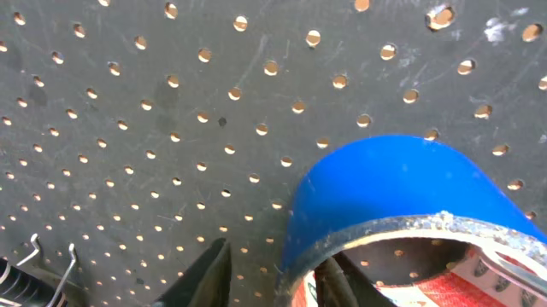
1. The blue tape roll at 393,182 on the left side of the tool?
No.
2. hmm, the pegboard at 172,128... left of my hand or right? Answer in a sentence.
Aligning the TCP with the pegboard at 172,128 requires a shift to the left.
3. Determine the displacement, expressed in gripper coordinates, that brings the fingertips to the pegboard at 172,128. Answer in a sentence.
Measured from the fingertips in gripper coordinates, the pegboard at 172,128 lies 1.8in to the left, 1.1in up and 1.6in forward.
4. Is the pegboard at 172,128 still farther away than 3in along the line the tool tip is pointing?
No.
